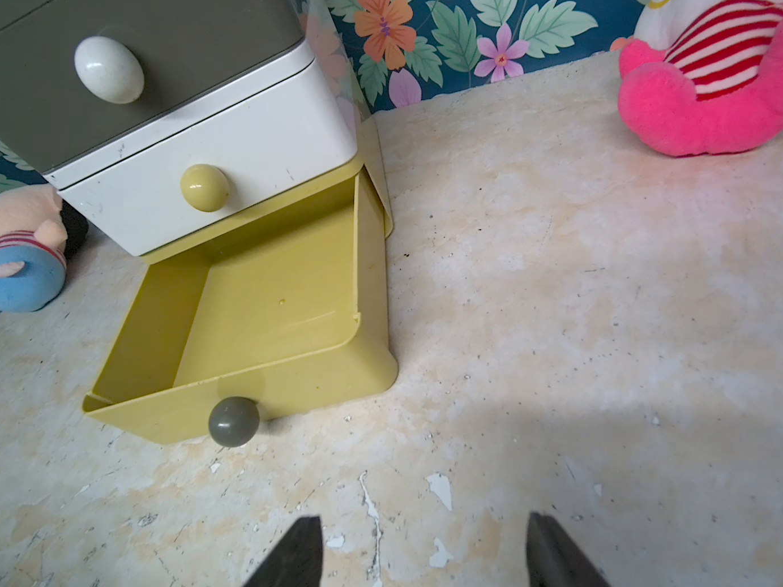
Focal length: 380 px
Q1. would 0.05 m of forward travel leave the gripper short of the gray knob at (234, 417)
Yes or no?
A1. Yes

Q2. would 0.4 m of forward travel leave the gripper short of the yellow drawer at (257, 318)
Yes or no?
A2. No

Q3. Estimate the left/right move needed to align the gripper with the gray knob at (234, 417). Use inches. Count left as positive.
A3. 4.3

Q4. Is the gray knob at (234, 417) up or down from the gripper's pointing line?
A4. down

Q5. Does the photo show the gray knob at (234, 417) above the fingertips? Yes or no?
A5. Yes

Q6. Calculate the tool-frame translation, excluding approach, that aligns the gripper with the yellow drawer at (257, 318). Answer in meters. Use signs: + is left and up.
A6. 0.137, -0.057

